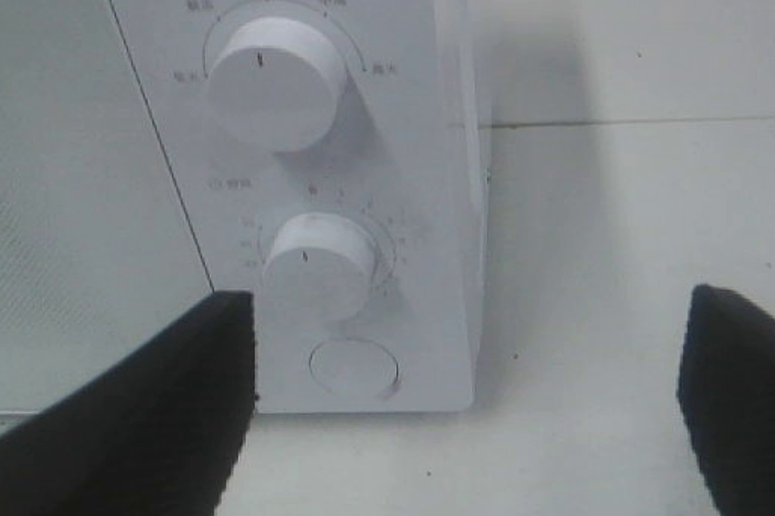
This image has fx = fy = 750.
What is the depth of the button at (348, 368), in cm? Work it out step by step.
Real size: about 3.6 cm
Endpoints: (309, 368), (398, 368)
Size in pixels = 398 - 309 = 89 px
Distance from the camera = focal length * real size / size in pixels = 750 * 3.6 / 89 = 30.3 cm
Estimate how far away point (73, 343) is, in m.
0.30
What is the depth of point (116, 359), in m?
0.31
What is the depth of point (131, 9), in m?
0.22
